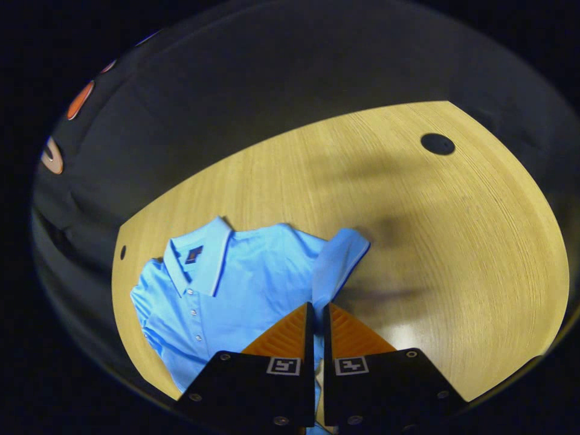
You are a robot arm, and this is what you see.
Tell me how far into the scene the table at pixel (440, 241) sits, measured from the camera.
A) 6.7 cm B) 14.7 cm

B

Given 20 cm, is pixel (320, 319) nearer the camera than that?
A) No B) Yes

B

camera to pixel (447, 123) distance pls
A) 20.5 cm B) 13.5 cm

A

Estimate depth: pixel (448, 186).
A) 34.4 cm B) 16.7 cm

B

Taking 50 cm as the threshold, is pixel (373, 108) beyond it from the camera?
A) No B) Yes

A

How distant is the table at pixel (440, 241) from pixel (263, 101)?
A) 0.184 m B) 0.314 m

B

